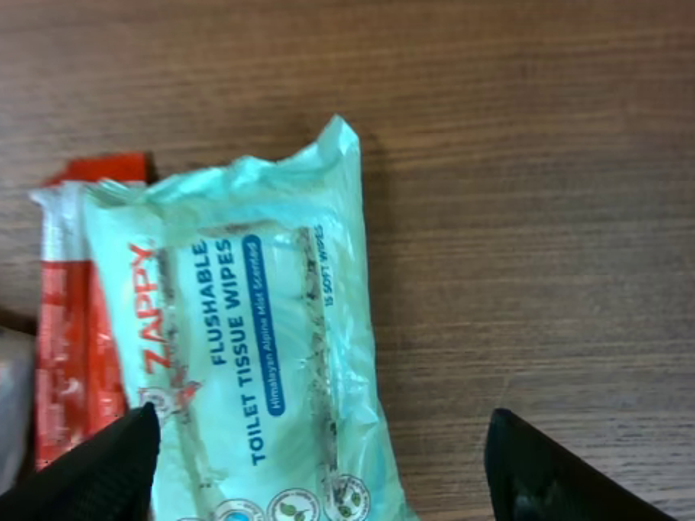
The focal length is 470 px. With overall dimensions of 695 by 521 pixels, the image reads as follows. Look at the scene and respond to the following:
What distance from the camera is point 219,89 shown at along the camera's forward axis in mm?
145

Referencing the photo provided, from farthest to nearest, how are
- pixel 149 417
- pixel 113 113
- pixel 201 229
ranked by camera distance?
pixel 113 113, pixel 201 229, pixel 149 417

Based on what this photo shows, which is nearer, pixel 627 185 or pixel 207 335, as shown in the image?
pixel 207 335

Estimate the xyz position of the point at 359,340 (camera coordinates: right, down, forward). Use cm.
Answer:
(0.3, 2.2, 13.0)

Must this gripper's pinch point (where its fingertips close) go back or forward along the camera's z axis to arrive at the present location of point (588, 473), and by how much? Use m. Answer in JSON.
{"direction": "back", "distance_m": 0.027}

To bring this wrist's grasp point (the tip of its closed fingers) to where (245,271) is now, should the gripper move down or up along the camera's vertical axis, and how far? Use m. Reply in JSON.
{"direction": "up", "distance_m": 0.032}

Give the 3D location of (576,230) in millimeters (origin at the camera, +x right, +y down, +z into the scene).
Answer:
(75, -10, 159)

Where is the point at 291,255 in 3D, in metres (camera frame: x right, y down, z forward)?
(-0.015, -0.001, 0.121)

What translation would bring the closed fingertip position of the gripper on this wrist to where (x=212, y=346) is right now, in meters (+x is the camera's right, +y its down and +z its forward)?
(-0.030, -0.012, 0.025)

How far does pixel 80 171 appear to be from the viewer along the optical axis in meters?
0.136

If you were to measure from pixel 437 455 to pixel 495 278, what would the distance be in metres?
0.063

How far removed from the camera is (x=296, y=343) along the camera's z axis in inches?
4.92

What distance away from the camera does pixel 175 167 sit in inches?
5.75

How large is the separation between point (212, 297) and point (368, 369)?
0.048 meters

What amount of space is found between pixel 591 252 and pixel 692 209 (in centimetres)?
3.7

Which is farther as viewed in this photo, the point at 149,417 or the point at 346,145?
the point at 346,145

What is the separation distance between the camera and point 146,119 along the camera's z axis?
144mm

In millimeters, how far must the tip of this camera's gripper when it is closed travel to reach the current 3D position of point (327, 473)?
40

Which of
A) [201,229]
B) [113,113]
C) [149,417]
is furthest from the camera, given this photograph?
[113,113]

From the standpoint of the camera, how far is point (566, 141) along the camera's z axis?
0.156 m

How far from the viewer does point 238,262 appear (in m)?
0.118

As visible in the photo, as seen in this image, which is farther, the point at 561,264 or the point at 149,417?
the point at 561,264

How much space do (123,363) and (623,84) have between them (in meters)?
0.173

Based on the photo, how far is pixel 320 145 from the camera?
127mm

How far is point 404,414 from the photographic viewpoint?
0.159m

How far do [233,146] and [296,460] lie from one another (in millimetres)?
95

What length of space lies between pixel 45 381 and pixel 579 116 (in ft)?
0.606
